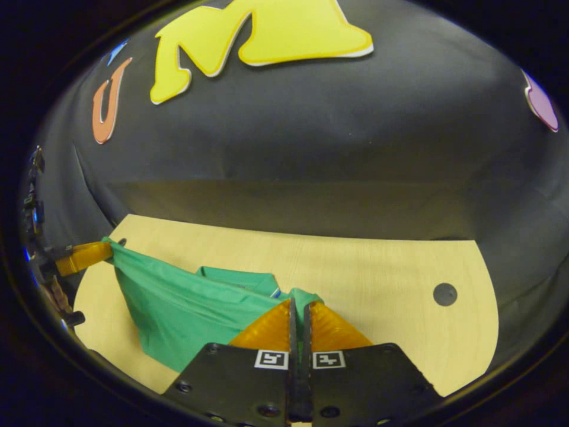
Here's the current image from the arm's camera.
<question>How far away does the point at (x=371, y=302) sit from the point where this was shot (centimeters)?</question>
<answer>It's roughly 25.3 cm from the lens.</answer>
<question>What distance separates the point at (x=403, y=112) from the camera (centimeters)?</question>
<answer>Its depth is about 14.5 cm.</answer>
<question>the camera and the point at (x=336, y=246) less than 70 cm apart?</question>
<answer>yes</answer>
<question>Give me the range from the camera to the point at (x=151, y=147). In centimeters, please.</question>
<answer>28.6 cm or so.</answer>
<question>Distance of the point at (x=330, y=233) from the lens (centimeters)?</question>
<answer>Approximately 36.6 cm.</answer>
